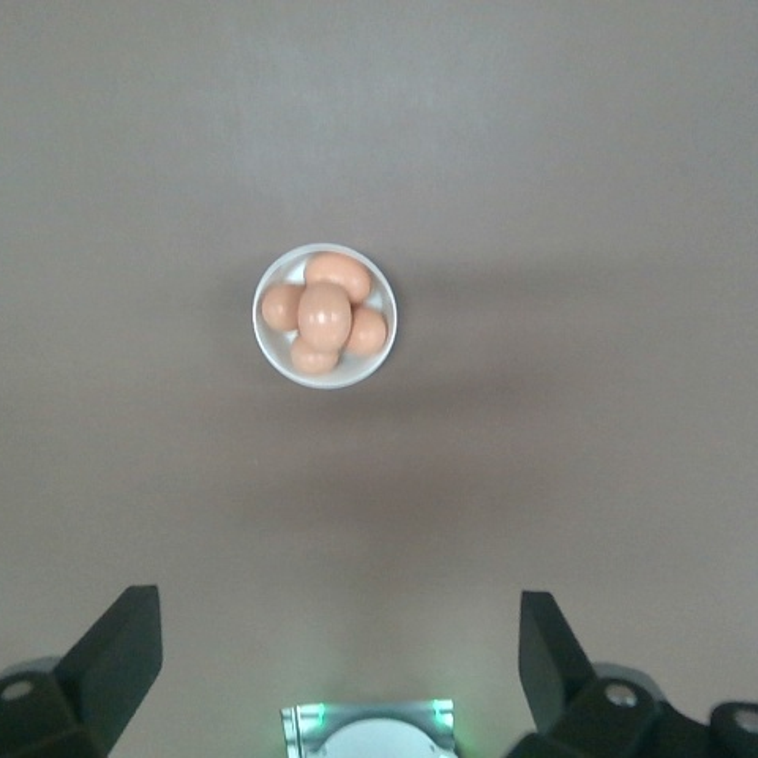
What direction, left or right, puts the gripper in line with the smooth orange-brown egg @ (322, 313)?
Answer: Left.
Going 63 centimeters along the direction the fingers point: short of the smooth orange-brown egg @ (322, 313) still? Write 1 for yes and 0 for no.
Answer: 0
